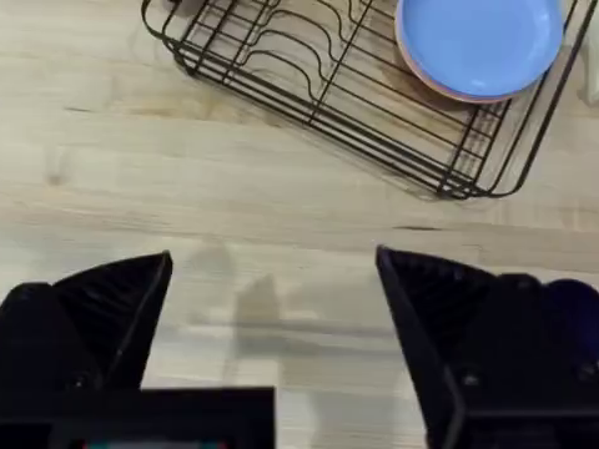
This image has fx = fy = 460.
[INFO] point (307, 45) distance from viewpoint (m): 0.541
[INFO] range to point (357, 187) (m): 0.519
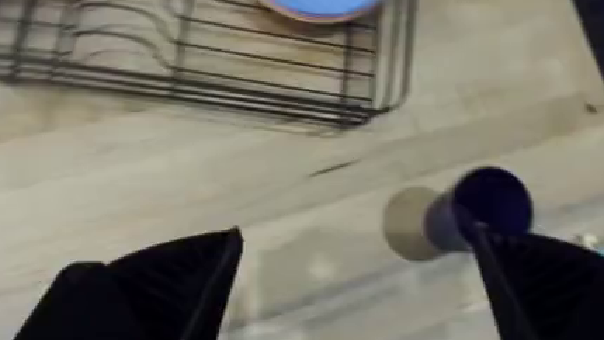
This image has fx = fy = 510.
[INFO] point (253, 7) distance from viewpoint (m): 0.552
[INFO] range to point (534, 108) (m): 0.560
